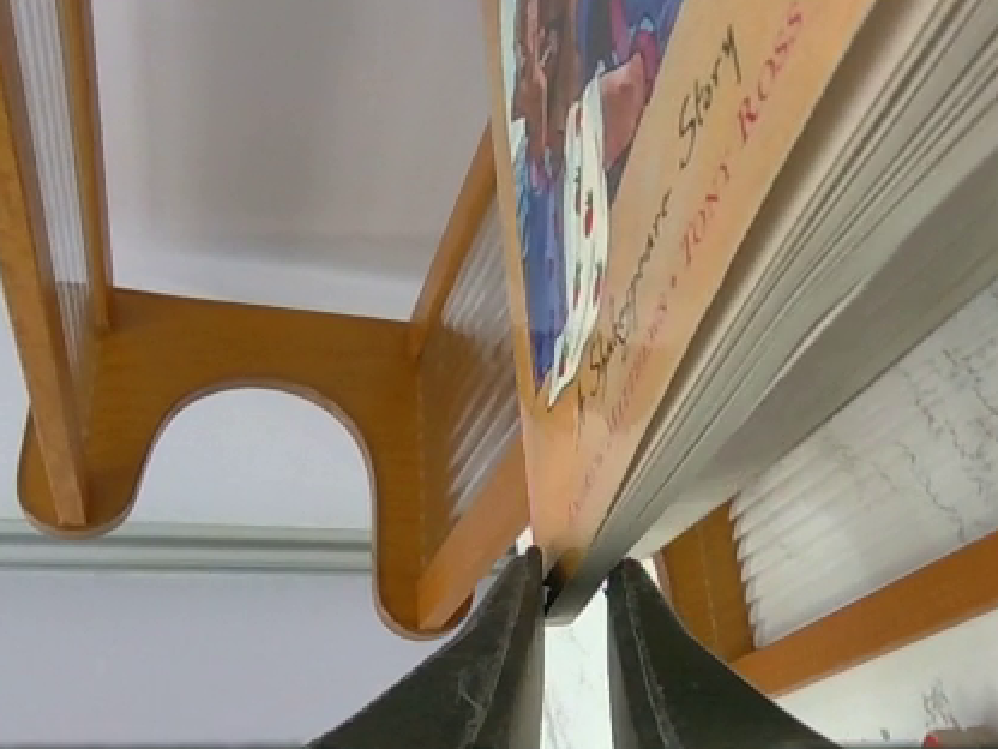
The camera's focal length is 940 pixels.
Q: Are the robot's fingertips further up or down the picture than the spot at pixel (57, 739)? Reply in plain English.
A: The robot's fingertips are further up in the picture.
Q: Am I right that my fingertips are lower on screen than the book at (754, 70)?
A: Yes.
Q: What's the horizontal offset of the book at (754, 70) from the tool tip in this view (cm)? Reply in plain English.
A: The lateral offset of the book at (754, 70) from the gripper fingertips is 1.8 centimeters to the right.
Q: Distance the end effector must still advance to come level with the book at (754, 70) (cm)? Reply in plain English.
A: Counting only the direction the gripper points, the book at (754, 70) is ahead of the jaw tips by 0.7 centimeters.
